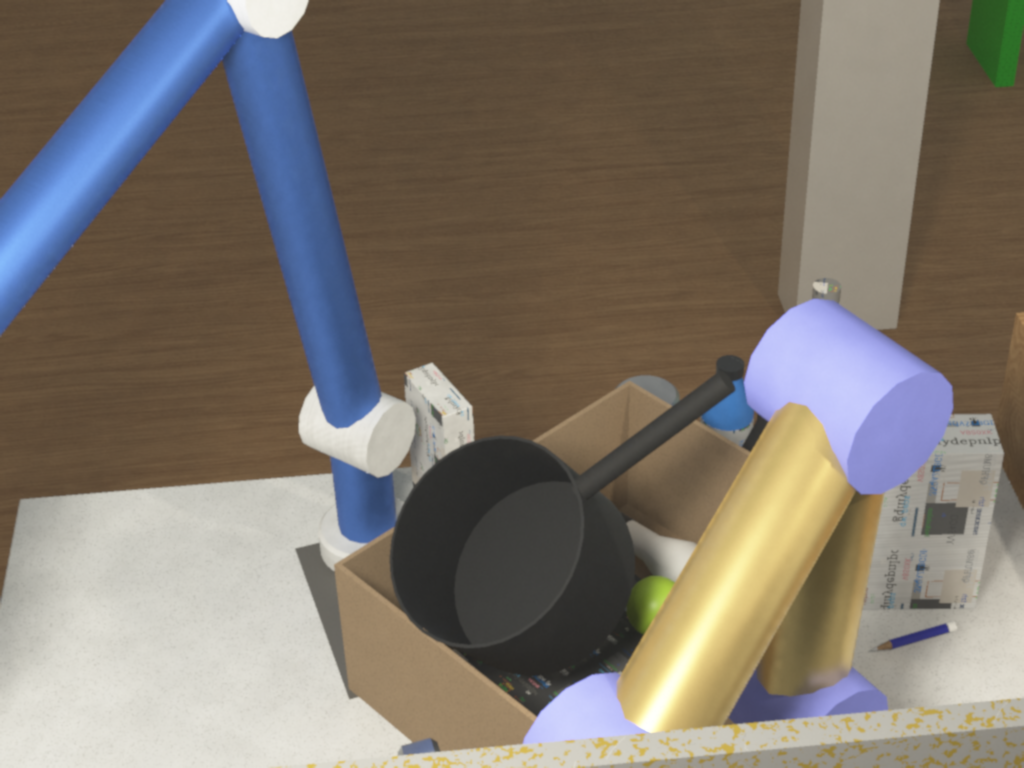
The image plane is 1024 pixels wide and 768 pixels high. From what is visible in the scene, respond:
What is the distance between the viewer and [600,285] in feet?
11.910

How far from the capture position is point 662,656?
125.0 cm

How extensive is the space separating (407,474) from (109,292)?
1819 mm

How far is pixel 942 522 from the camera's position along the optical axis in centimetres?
174.6

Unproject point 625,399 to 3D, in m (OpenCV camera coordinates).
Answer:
(0.120, 0.016, 1.862)

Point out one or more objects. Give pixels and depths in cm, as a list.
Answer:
- pencil [918, 636]: 177.7 cm

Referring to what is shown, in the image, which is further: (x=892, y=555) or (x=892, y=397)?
(x=892, y=555)

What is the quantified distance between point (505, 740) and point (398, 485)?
51.0cm

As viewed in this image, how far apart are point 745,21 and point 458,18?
75.2 cm

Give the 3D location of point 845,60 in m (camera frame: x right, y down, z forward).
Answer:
(0.589, -0.572, 3.104)

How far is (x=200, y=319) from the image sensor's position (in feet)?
11.719

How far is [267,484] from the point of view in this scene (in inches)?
78.95

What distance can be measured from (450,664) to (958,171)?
8.906 ft

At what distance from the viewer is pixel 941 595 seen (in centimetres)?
180.7

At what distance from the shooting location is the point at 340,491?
6.029 feet

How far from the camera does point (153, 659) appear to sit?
70.58 inches

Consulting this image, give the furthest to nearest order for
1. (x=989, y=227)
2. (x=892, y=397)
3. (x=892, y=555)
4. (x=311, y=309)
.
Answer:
(x=989, y=227) > (x=892, y=555) > (x=311, y=309) > (x=892, y=397)

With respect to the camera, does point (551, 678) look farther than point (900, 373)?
Yes
